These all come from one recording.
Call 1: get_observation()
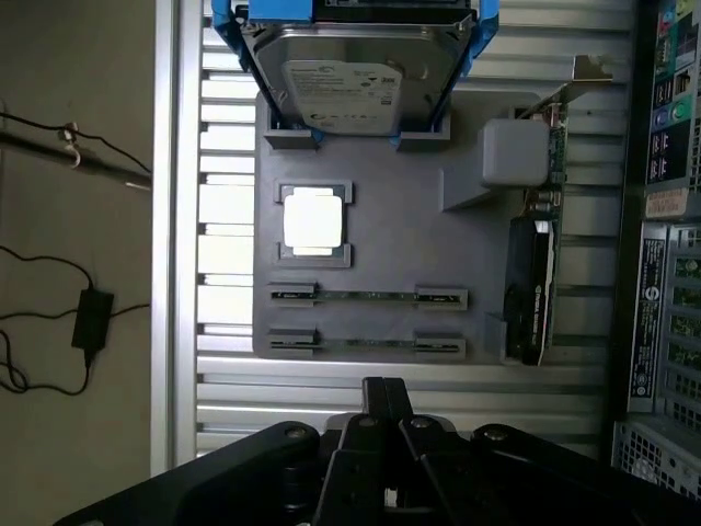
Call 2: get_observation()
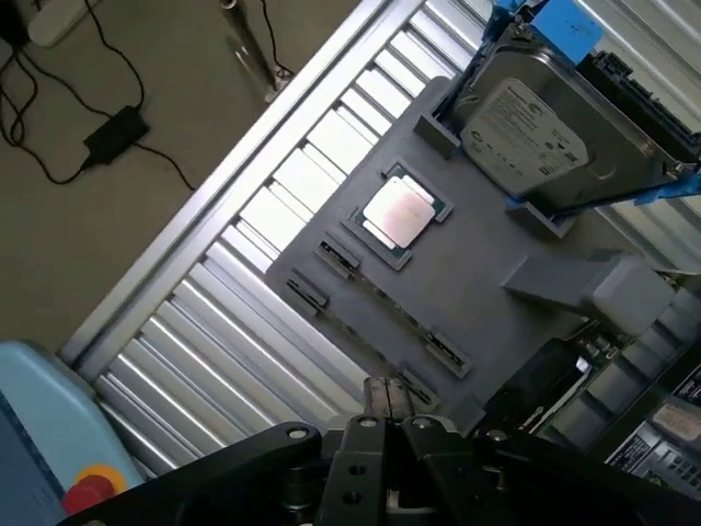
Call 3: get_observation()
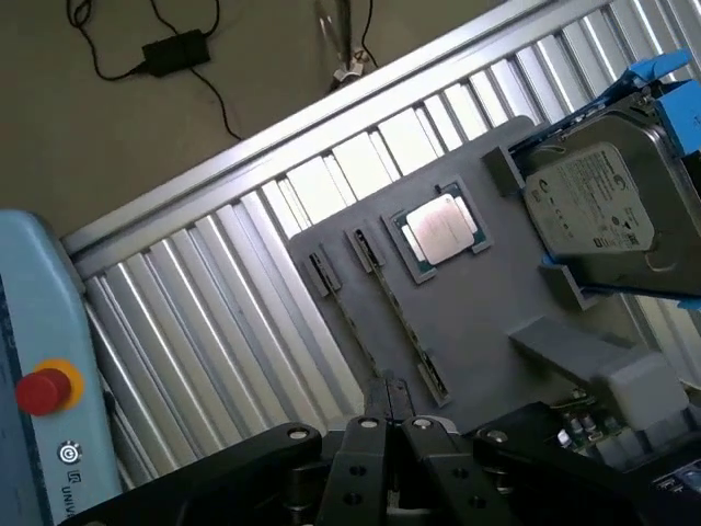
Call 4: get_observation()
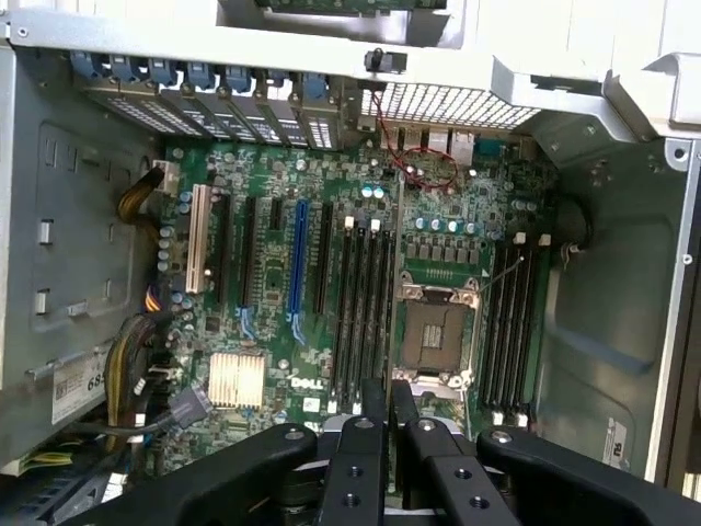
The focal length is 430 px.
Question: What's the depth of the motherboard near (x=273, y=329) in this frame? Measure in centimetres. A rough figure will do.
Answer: Estimated at 36 cm.

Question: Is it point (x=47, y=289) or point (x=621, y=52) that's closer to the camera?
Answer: Point (x=47, y=289) is closer to the camera.

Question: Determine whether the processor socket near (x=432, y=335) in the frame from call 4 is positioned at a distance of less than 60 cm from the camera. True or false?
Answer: True.

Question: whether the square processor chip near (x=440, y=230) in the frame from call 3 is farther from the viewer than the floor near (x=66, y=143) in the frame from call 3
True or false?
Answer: False.

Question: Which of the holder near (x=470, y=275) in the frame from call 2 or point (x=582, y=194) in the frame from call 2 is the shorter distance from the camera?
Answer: Closer: point (x=582, y=194) in the frame from call 2

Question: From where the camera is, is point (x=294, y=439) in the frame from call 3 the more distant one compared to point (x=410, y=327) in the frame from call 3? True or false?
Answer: False.

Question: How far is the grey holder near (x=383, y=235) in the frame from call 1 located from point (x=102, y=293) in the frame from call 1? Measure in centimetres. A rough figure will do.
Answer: Estimated: 110 cm.

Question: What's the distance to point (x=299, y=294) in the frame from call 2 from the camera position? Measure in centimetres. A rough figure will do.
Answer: Its depth is about 31 cm.

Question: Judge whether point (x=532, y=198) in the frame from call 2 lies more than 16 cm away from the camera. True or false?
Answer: True.

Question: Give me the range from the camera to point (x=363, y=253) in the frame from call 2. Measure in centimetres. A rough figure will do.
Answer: Somewhere near 33 cm.

